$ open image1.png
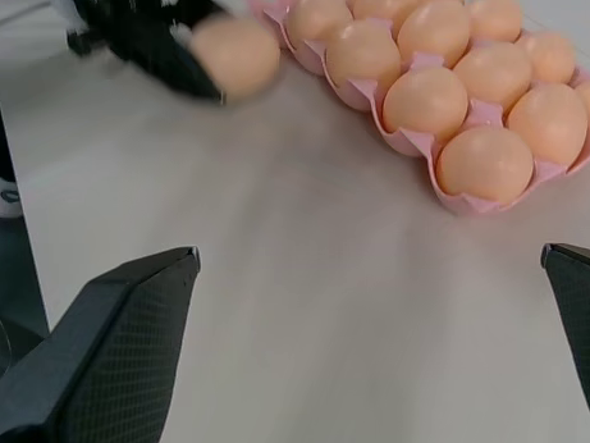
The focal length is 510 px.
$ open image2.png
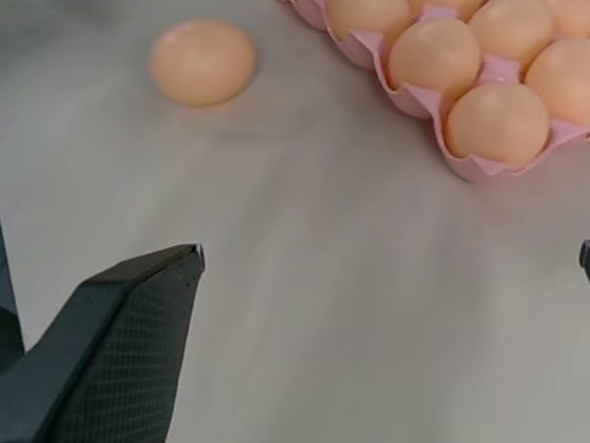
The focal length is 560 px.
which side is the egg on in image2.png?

Left

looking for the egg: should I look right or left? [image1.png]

Right

